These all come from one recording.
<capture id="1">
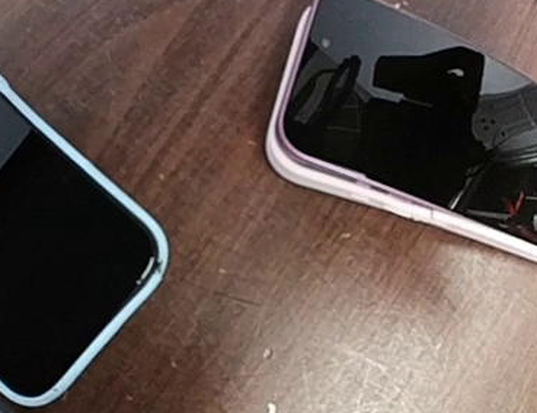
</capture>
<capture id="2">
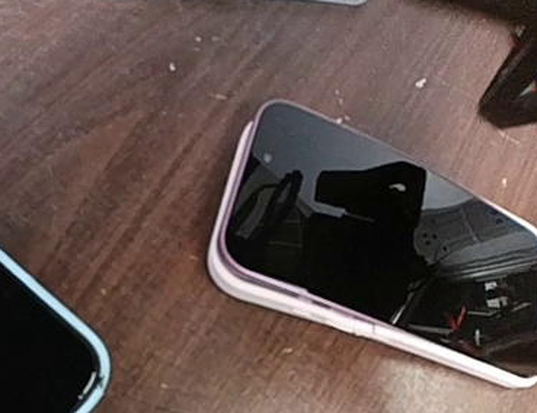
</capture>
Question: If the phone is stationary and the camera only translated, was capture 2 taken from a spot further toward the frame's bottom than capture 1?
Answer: no

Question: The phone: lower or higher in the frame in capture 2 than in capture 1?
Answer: lower

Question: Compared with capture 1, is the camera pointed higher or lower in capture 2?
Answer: higher

